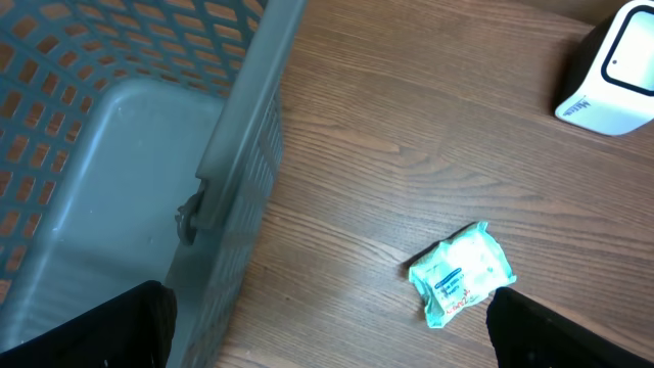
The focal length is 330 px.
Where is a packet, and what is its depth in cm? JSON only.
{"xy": [462, 270], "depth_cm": 36.7}
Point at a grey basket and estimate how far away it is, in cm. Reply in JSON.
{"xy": [128, 71], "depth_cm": 38.5}
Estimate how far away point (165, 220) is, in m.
0.380
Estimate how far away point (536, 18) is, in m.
0.446
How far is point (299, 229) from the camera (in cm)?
39.9
